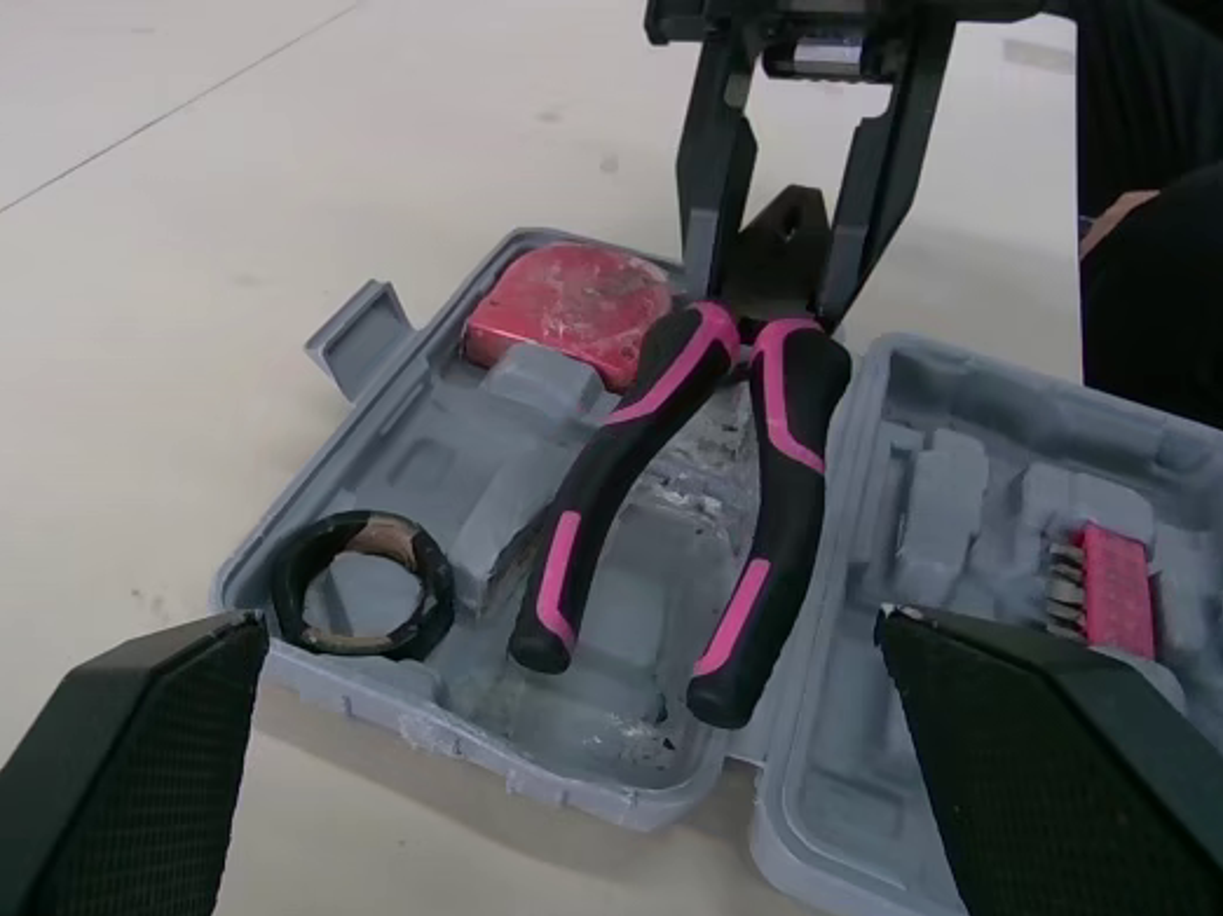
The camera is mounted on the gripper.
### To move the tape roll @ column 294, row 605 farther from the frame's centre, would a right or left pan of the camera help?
Right.

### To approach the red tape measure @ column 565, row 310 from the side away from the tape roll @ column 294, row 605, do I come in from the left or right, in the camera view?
Right.

